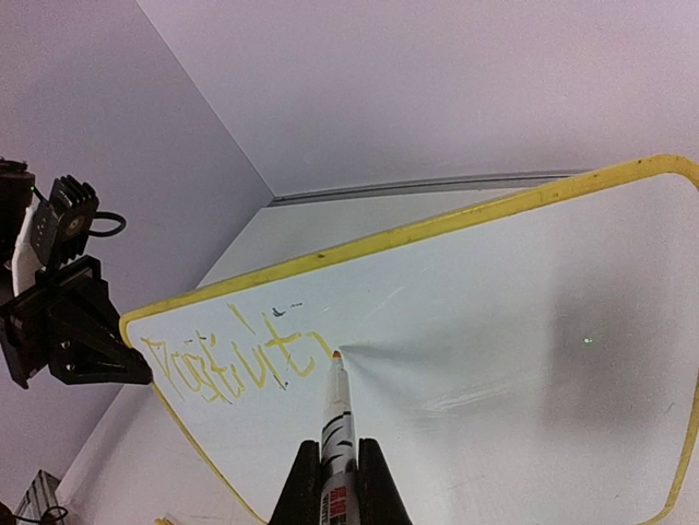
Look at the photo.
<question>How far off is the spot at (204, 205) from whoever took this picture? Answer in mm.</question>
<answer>About 705 millimetres.</answer>
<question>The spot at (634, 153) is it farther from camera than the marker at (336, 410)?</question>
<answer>yes</answer>
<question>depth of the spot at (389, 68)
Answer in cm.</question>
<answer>Close to 45.9 centimetres.</answer>
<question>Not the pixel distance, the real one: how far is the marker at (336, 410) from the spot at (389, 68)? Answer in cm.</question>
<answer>It's about 47.3 centimetres.</answer>
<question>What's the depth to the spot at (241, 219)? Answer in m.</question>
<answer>0.774 metres or so.</answer>
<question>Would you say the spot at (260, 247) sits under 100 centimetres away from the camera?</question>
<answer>yes</answer>
